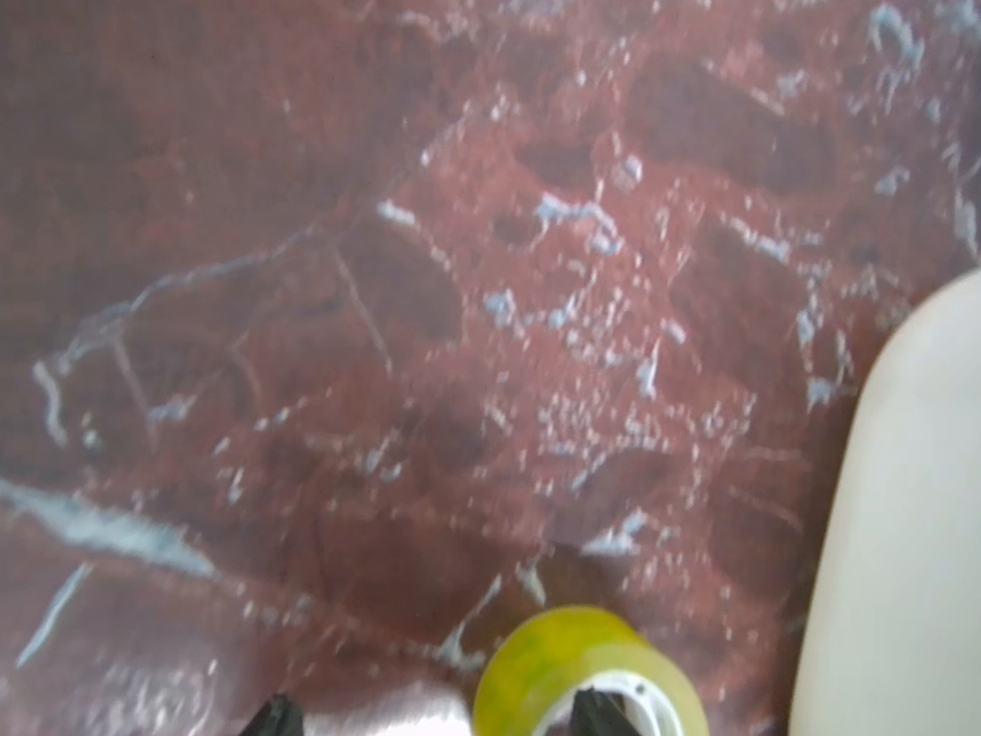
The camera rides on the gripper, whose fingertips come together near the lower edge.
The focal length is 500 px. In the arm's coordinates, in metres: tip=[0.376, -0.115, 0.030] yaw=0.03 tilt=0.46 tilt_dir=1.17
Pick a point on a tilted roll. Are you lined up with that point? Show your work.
Tilted roll: pixel (556, 650)
Where the gripper would land: (425, 676)
Gap right in the picture ≈ 0.025 m
Gap up in the picture ≈ 0.008 m
Picture right, in the arm's axes = (cos(yaw), sin(yaw)) = (cos(0.03), sin(0.03)) = (1.000, 0.030)
Picture up, in the arm's axes = (-sin(yaw), cos(yaw)) = (-0.030, 1.000)
Move = gap right * picture right + gap up * picture up = 0.025 * (1.000, 0.030) + 0.008 * (-0.030, 1.000) = (0.025, 0.009) m
New position = tip + move = (0.376, -0.115) + (0.025, 0.009) = (0.401, -0.106) m
Length of the move = sqrt(0.025^2 + 0.009^2) = 0.027 m
Lined up (within 0.02 m)? 0.027 >= 0.02, so no
